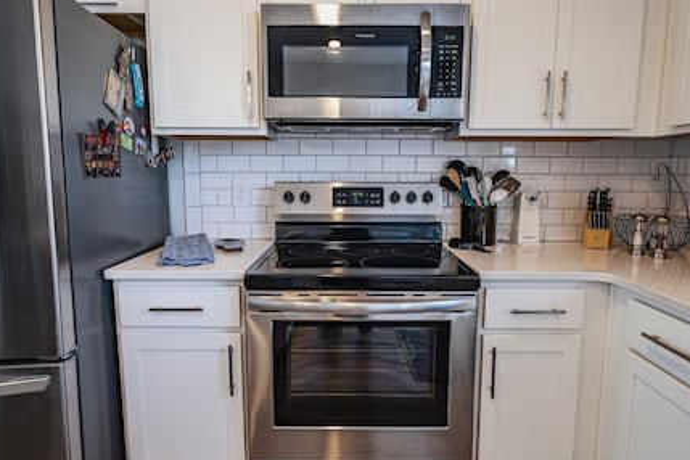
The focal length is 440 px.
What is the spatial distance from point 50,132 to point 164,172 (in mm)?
822

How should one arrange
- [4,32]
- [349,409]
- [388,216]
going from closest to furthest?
[4,32] < [349,409] < [388,216]

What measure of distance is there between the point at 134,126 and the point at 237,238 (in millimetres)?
676

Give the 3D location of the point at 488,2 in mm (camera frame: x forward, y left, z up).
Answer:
(1678, -549, 874)

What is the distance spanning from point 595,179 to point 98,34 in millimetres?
2146

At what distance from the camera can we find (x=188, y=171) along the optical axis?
2.09 metres

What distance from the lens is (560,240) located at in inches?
83.4

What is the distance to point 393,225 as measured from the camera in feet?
6.57

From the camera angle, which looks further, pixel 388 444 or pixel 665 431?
pixel 388 444

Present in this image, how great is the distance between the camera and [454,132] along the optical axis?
6.11ft

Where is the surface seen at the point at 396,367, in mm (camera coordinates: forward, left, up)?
(1502, -176, -471)

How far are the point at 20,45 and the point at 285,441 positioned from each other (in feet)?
4.74

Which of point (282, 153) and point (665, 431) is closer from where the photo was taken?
point (665, 431)

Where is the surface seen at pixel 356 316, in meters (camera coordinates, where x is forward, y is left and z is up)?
(1.45, -0.04, -0.28)

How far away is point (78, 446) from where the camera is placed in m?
1.36

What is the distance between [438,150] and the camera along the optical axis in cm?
206

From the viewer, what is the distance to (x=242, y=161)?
6.85 feet

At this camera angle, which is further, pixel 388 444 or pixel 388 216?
pixel 388 216

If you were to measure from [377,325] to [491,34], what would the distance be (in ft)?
3.93

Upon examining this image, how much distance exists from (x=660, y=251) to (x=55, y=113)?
214cm

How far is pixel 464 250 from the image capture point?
1911 millimetres

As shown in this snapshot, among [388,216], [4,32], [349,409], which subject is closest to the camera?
[4,32]

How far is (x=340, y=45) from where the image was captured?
1652 mm
